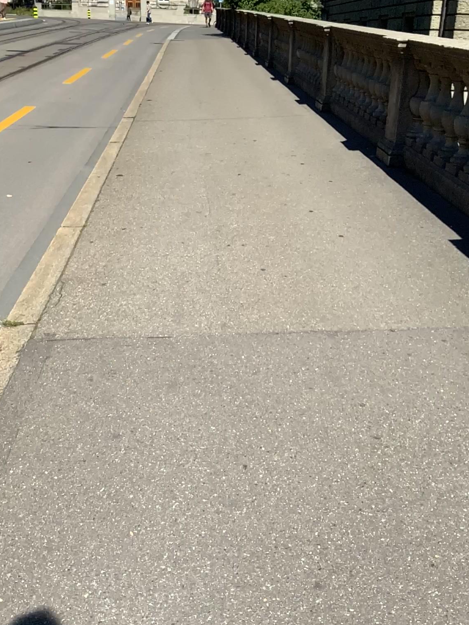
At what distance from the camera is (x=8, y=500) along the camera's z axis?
196 cm

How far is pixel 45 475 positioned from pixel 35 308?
1225 mm

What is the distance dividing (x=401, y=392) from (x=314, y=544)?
85 cm

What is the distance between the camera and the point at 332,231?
4.07 meters

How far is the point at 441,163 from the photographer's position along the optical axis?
4850 mm

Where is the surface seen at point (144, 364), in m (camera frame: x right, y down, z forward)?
(-0.36, 0.21, 2.66)

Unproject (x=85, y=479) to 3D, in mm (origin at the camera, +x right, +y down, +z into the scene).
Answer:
(-457, 508, 2045)

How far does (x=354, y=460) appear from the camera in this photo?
2.13 meters

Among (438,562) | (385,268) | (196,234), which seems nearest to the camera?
(438,562)

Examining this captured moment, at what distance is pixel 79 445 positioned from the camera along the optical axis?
7.20 ft

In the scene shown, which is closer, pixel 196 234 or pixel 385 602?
pixel 385 602

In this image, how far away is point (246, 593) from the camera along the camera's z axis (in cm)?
166

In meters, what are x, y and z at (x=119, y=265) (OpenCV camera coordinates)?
(-0.63, -0.26, 3.58)

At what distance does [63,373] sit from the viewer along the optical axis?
2.59m

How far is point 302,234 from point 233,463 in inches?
85.1

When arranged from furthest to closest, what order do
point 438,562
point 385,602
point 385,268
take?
point 385,268, point 438,562, point 385,602

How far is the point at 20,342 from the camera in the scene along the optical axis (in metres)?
2.83

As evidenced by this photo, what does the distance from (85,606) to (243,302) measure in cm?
178

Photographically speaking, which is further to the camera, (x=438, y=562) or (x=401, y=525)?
(x=401, y=525)

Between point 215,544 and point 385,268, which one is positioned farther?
point 385,268

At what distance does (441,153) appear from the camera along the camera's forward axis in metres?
4.88

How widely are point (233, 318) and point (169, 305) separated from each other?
13.2 inches

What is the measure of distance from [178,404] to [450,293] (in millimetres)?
1611
